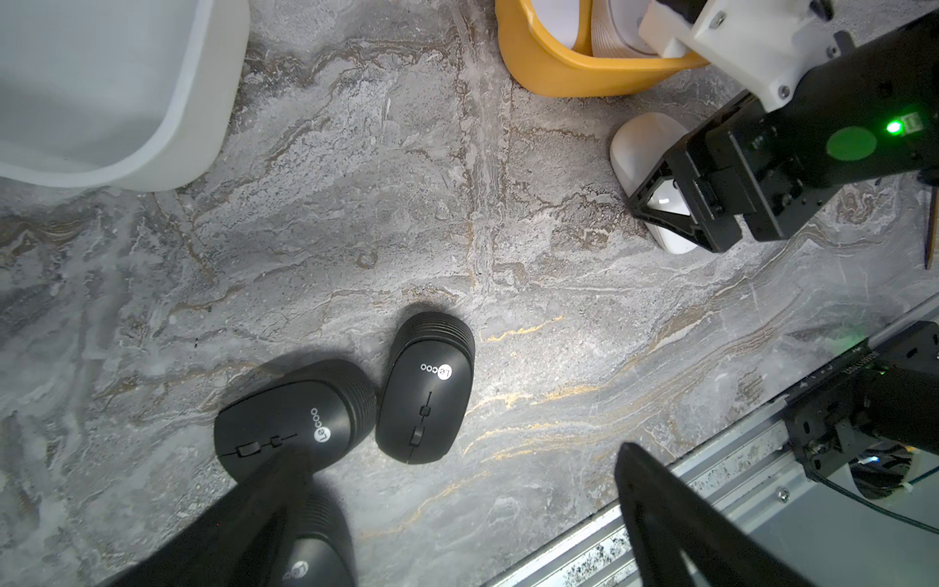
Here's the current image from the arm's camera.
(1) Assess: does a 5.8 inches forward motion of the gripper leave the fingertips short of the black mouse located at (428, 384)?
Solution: no
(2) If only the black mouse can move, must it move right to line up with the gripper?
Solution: yes
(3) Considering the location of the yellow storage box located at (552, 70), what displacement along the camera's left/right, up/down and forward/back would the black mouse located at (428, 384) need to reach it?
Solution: 3.1 inches right, 7.3 inches up, 0.2 inches back
